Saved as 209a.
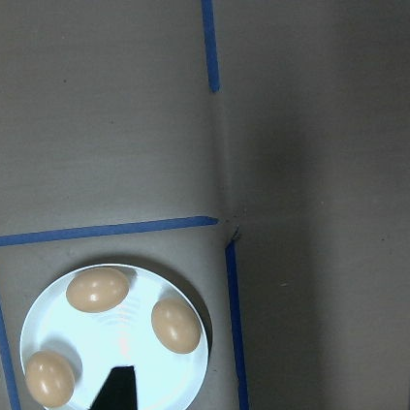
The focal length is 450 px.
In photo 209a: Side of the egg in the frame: left.
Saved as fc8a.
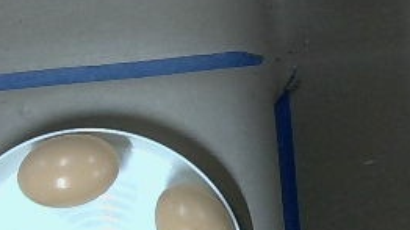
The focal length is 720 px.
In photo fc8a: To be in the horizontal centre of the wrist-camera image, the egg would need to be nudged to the right.
